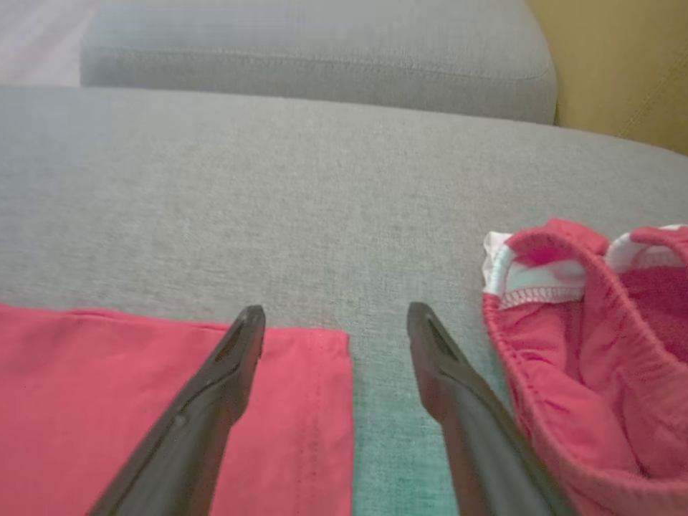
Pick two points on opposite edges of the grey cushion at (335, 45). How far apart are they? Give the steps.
True size ~ 50.2 cm
Endpoints: (92, 25), (551, 63)
Size in the image = sqrt((551 - 92)**2 + (63 - 25)**2) = 461 px
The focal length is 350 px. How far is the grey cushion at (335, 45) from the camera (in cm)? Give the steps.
Depth = focal length * true size / size in the image = 350 * 50.2 / 461 = 38.1 cm
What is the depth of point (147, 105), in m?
0.23
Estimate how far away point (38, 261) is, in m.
0.15
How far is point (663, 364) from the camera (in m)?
0.10
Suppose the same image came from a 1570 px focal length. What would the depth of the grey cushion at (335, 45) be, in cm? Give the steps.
Depth = focal length * true size / size in the image = 1570 * 50.2 / 461 = 171.0 cm
